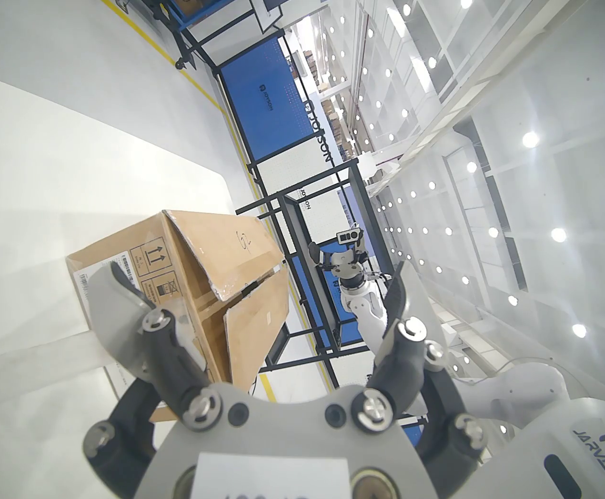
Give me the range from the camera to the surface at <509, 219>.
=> 13.9 feet.
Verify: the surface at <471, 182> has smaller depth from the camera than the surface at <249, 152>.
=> No.
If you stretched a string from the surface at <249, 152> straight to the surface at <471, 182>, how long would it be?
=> 14.3 feet.
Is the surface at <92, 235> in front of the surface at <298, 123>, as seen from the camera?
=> Yes.
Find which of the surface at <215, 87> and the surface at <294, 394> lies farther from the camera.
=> The surface at <215, 87>.
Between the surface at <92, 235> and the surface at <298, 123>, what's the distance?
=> 10.7 feet.
